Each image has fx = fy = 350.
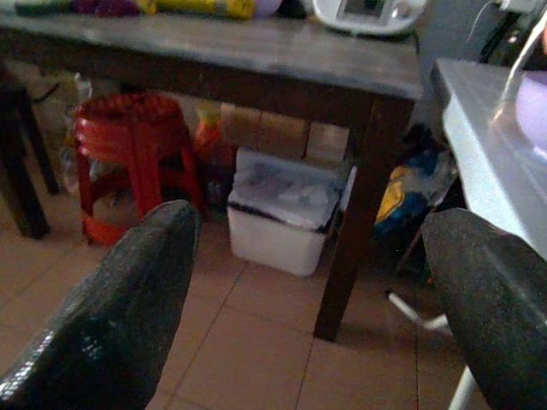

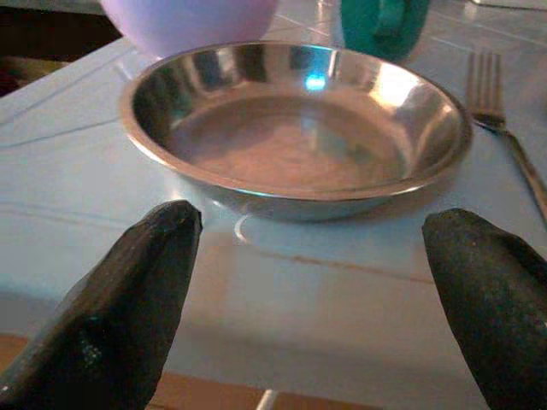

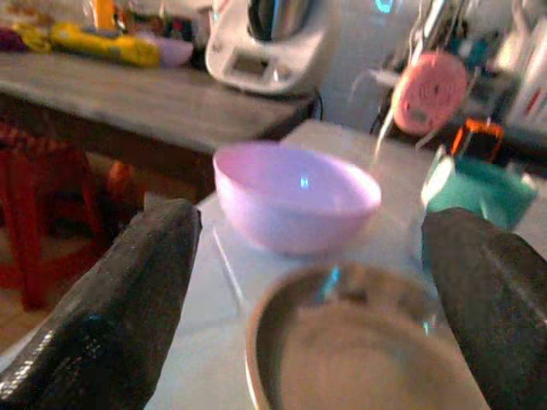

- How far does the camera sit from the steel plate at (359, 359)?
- It's roughly 212mm from the lens.
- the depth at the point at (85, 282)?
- 62mm, roughly.
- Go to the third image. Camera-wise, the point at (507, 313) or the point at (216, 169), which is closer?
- The closer one is the point at (507, 313).
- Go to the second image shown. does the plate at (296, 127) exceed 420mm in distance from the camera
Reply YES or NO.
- NO.
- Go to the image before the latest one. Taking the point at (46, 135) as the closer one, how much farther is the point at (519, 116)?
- Close to 53mm.
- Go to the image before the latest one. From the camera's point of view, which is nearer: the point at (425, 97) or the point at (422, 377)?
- That's the point at (422, 377).
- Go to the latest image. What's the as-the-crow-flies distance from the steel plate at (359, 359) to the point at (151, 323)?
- It's about 179mm.
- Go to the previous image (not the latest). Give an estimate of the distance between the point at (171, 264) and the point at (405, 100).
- About 173mm, straight-line.
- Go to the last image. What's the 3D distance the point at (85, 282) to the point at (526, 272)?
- I get 81mm.
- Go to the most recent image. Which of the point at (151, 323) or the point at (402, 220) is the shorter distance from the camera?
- The point at (151, 323) is nearer the lens.
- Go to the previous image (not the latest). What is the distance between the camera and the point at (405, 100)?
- 200mm or so.
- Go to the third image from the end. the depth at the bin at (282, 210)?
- The depth is 1001mm.
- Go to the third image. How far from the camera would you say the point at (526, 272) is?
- It's 65mm away.
